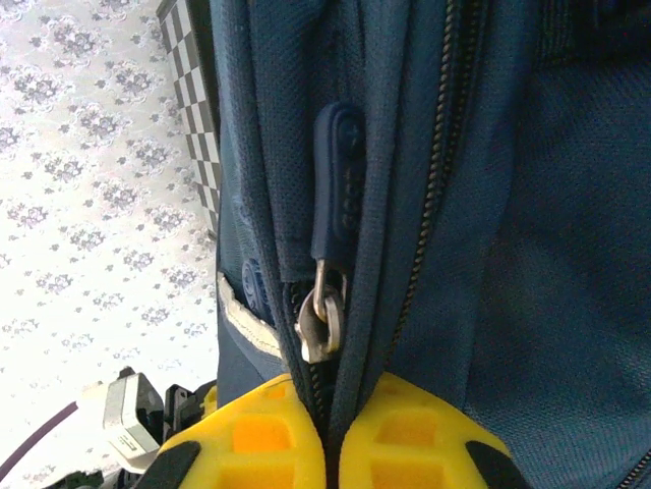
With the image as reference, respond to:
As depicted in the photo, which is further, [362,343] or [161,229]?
[161,229]

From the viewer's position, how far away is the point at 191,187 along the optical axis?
2.342ft

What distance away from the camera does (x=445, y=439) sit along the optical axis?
6.3 cm

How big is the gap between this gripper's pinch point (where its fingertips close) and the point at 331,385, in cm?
1.8

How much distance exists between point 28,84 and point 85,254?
0.263 metres

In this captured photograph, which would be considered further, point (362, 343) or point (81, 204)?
point (81, 204)

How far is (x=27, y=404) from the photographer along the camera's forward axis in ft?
2.214

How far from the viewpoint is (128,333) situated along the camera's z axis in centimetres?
73.0

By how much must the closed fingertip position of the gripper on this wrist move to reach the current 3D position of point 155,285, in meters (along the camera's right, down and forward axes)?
(-0.319, 0.041, 0.636)

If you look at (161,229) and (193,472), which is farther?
(161,229)

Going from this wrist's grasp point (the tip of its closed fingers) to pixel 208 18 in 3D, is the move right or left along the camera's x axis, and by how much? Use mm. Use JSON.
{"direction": "left", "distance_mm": 143}

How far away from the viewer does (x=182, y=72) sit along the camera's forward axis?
1.830 feet

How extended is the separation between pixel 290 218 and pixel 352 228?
0.035ft

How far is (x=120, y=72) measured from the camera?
608 mm

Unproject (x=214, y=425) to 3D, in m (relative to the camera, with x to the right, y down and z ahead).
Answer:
(-0.020, 0.031, 0.068)

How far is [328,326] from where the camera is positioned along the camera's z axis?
73 mm

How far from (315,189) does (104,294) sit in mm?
738

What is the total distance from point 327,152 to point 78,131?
0.677 m

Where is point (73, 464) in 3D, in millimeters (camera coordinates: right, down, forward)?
(-482, 417, 747)

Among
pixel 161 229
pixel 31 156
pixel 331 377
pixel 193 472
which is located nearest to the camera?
pixel 193 472

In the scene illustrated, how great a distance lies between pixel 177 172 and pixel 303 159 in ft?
2.257

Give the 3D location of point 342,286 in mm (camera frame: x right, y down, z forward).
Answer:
(3, 8, 71)

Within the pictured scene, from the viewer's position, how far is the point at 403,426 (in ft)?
0.234

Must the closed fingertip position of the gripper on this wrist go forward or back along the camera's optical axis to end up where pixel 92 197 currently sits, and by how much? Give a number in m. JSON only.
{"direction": "forward", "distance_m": 0.542}

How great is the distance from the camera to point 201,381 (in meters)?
0.840

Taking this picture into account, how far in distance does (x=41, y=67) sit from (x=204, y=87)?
0.268 metres

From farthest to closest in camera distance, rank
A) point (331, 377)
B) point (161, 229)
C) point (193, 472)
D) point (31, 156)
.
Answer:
point (161, 229) > point (31, 156) > point (331, 377) > point (193, 472)
